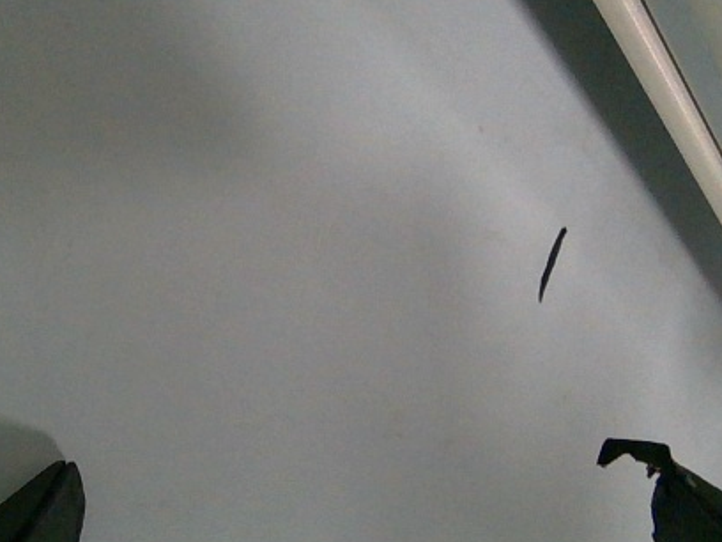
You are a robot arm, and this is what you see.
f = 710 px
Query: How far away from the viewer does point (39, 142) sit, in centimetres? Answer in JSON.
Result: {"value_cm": 9.3}
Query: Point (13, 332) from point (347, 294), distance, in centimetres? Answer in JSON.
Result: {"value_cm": 6.2}
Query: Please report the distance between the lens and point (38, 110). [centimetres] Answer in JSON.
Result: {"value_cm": 9.3}
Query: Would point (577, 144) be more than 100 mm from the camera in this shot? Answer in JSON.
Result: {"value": true}
